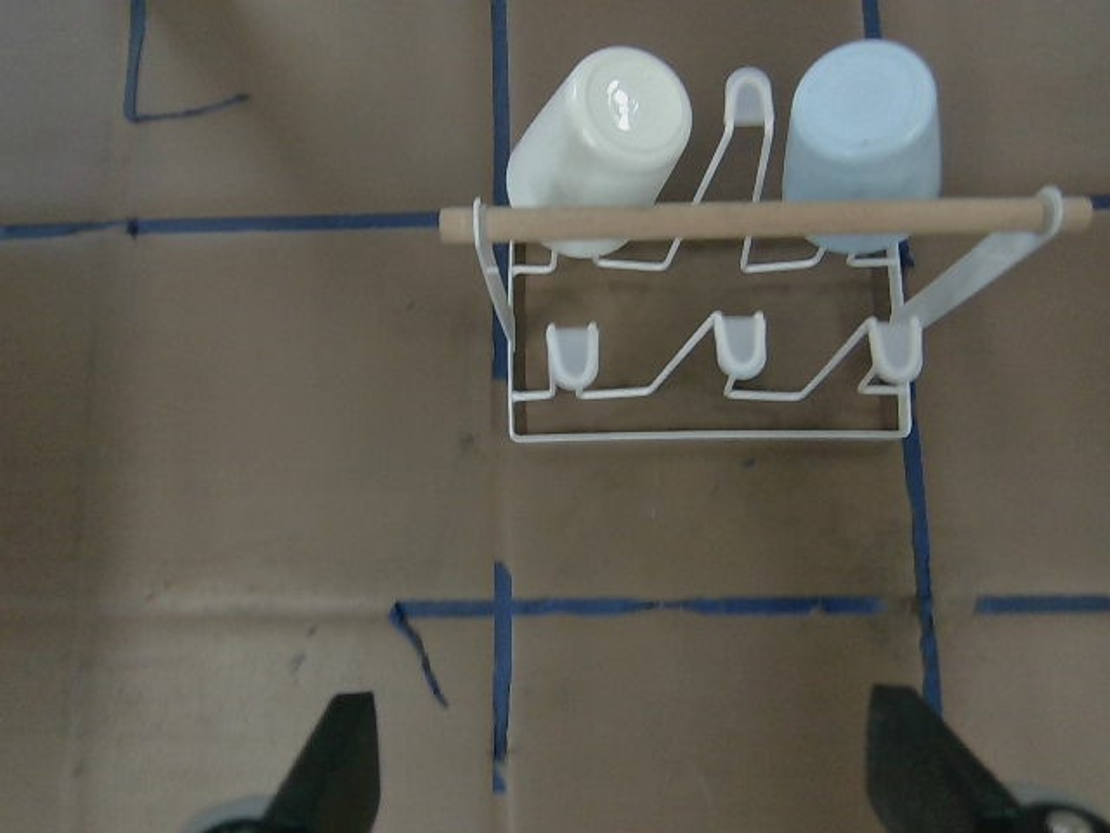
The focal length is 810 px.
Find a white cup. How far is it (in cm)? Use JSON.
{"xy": [599, 131], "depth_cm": 33.5}
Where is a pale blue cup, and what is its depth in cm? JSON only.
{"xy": [862, 139], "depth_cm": 34.6}
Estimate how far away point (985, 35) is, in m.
0.506
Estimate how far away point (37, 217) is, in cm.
51.3
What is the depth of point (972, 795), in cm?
11.0
